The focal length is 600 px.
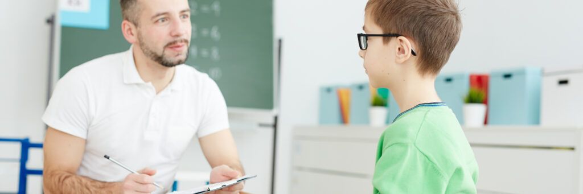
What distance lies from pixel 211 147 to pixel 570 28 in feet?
6.66

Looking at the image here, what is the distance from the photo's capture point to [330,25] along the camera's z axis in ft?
12.5

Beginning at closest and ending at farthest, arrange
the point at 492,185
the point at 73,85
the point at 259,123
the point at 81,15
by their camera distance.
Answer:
the point at 73,85
the point at 492,185
the point at 81,15
the point at 259,123

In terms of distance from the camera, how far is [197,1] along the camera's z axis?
3.18m

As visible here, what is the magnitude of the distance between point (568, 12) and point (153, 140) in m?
2.24

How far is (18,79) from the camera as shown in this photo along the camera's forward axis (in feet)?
9.69

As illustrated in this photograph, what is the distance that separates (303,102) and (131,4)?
7.01ft

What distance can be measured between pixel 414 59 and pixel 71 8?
221cm

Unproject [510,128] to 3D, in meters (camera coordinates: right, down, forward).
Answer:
(0.86, 0.13, 2.37)

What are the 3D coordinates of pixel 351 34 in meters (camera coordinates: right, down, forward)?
(0.39, -0.40, 3.86)

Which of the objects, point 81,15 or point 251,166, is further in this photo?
point 251,166

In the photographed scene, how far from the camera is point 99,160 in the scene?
1.67 m

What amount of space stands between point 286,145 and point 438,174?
9.15 ft

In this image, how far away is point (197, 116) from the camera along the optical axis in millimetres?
1758

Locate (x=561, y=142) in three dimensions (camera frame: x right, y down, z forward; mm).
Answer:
(972, 164, 2164)

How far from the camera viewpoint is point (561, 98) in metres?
2.38

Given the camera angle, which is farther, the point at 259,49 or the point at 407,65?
the point at 259,49

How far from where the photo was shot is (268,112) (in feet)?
11.0

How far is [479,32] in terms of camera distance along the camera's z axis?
3484mm

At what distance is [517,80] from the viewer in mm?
2570

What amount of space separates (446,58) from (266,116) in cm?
253

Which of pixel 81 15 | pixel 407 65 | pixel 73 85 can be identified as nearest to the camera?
pixel 407 65

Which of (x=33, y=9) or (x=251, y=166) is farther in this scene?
(x=251, y=166)
